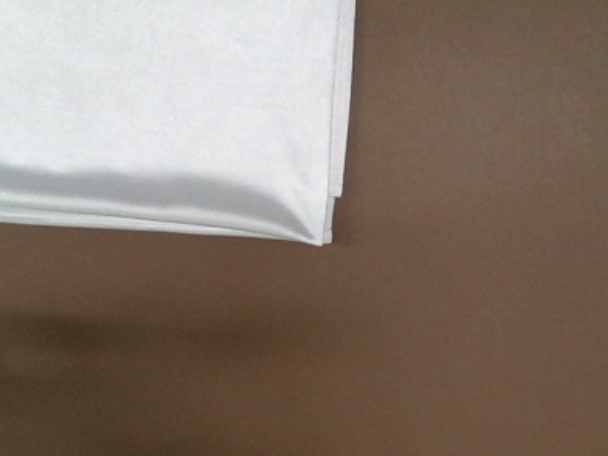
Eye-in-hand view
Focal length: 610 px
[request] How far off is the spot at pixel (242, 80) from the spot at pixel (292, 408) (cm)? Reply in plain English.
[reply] Somewhere around 27 centimeters.
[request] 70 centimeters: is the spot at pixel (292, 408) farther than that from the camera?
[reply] No.
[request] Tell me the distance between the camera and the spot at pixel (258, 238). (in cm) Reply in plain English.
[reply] Roughly 50 centimeters.
